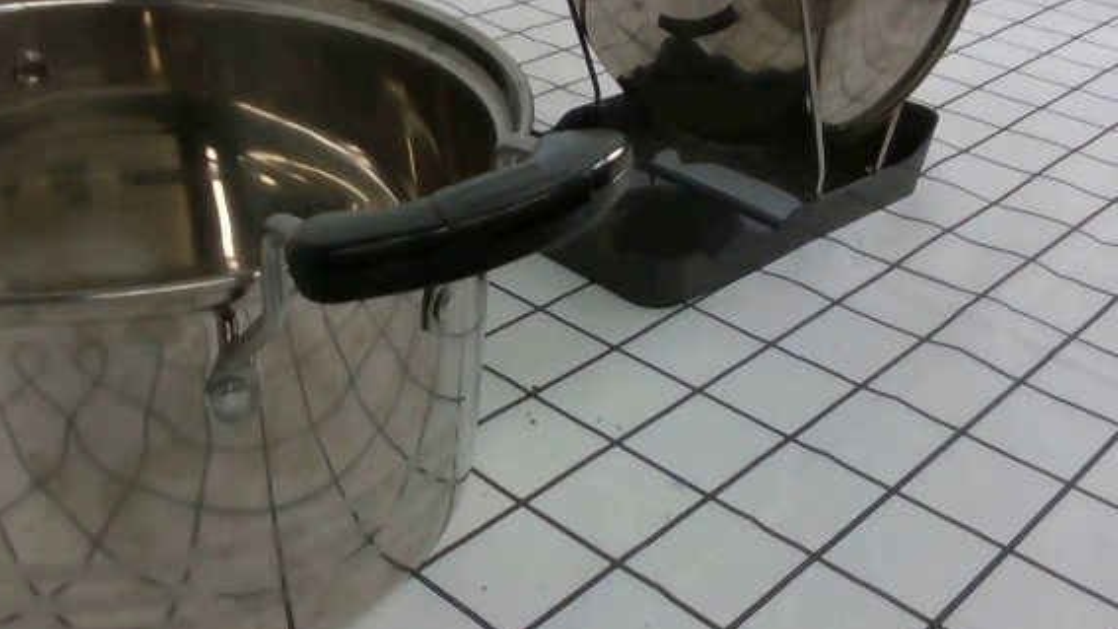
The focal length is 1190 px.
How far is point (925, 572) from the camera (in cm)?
39.9
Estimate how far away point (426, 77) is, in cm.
37.2
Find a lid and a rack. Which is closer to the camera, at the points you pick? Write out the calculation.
Lid: pixel (764, 34), depth: about 49.3 cm
Rack: pixel (744, 202), depth: about 54.5 cm
Comparison: 49.3 < 54.5
Closer: lid
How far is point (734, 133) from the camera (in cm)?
55.5
